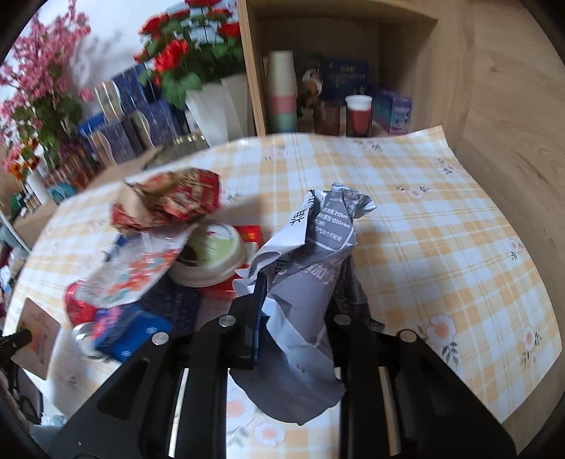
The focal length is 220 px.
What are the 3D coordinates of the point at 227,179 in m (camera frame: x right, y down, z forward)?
(-0.100, -0.084, 0.379)

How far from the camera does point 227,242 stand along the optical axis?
0.691 feet

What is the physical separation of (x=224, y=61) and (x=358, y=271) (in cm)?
45.0

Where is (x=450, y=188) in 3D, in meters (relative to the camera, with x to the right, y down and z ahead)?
(0.314, -0.071, 0.315)

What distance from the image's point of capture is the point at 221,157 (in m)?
0.446

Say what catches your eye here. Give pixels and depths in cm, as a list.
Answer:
- crumpled grey-and-white paper [310, 268]: 9.9 cm
- round paper bowl [208, 255]: 19.5 cm

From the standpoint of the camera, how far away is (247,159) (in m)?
0.423

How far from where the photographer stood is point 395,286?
0.207m

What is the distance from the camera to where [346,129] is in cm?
50.4

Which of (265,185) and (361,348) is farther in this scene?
(265,185)

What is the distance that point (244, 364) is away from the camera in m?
0.063

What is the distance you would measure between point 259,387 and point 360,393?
0.043 m

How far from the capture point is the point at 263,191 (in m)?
0.344

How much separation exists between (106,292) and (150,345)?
0.392 feet

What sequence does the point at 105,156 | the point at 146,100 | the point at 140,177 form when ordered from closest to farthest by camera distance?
the point at 140,177 < the point at 146,100 < the point at 105,156

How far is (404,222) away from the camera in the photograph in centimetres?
26.9

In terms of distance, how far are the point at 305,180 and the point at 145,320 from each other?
11.87 inches

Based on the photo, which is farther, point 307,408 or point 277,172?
point 277,172
